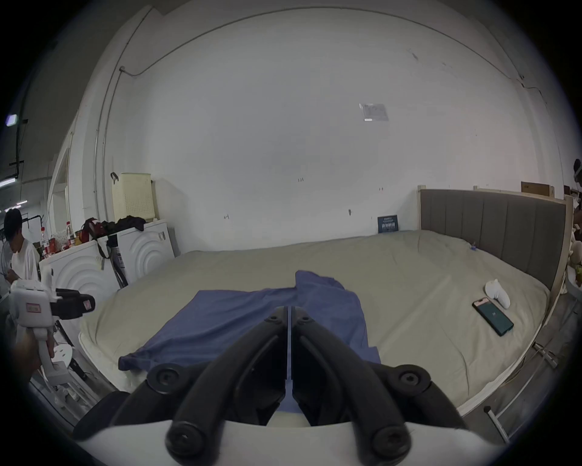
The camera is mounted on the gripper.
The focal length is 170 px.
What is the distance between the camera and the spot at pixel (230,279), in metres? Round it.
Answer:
0.77
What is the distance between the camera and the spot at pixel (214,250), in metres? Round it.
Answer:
1.44
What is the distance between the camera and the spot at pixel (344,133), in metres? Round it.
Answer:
1.13
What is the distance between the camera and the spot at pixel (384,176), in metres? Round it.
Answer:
1.16
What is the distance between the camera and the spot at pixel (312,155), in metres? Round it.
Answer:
1.20
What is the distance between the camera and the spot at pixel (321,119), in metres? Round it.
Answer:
1.12
